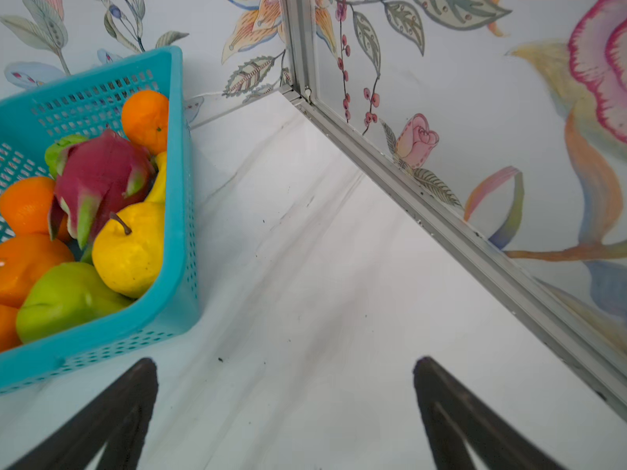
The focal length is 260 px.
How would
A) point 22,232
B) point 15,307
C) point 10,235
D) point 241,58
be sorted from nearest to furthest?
point 15,307 → point 22,232 → point 10,235 → point 241,58

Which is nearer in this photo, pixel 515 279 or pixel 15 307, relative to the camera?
pixel 15 307

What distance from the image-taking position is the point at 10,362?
0.366ft

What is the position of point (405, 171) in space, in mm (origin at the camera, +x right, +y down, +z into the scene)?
(119, -80, 364)

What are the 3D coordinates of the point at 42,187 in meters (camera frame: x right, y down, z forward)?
(-0.299, -0.049, 0.253)

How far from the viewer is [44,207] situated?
9.75 inches

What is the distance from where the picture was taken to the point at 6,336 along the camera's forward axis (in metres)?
0.175

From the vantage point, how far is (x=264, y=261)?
0.822ft

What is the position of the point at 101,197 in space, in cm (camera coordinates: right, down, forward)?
(-21.4, -3.5, 23.9)

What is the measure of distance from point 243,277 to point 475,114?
9.85 inches

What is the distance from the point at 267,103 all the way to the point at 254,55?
0.087 metres

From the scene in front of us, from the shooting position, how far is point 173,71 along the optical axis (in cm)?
27.1

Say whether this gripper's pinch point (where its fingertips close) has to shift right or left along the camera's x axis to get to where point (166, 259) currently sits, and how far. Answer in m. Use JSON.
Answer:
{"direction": "left", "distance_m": 0.068}

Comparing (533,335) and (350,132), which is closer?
(533,335)

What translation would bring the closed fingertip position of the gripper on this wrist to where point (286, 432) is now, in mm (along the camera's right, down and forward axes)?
(-7, 78, 86)

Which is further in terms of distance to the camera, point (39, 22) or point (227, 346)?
point (39, 22)

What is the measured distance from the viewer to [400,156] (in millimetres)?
359

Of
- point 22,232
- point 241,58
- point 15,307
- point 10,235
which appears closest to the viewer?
point 15,307

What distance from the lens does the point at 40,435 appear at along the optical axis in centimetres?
18.4

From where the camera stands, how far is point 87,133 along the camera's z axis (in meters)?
0.331

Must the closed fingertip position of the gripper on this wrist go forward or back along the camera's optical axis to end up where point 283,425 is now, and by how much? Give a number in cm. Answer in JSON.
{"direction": "forward", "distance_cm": 8.8}

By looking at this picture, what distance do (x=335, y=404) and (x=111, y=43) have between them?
18.49 inches

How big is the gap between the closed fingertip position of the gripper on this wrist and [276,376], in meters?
0.118

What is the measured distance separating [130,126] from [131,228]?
0.170 m

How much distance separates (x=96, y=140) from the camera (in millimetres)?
251

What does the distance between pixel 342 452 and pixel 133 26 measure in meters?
0.487

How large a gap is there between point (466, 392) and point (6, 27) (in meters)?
0.512
